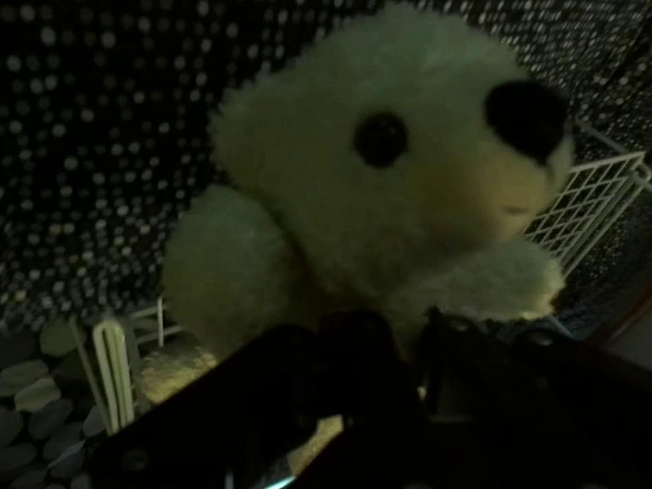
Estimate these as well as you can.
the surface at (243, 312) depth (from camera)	5 in
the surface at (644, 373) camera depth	4 in
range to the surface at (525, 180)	4 in
